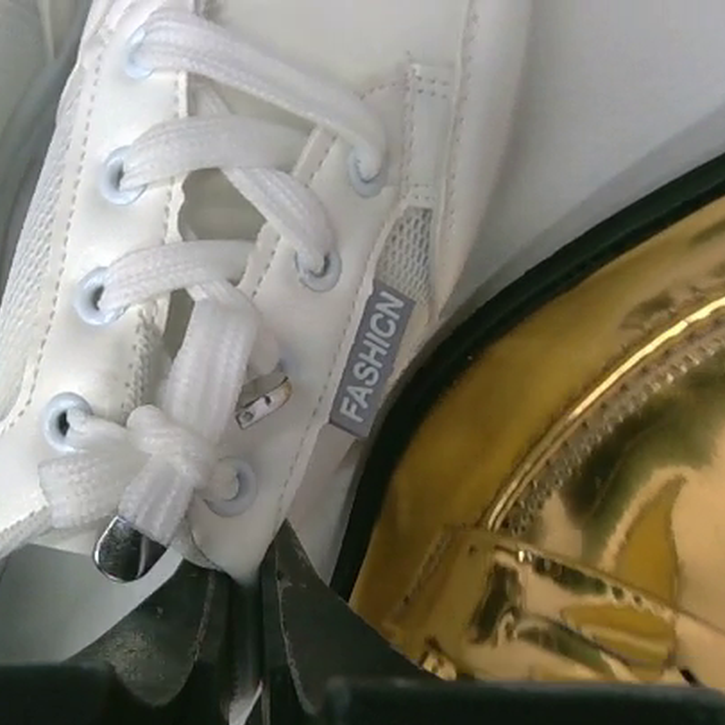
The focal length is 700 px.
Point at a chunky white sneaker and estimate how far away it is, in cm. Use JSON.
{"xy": [256, 210], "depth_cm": 11.6}
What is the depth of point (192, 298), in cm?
11.0
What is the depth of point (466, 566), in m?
0.15
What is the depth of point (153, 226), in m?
0.11
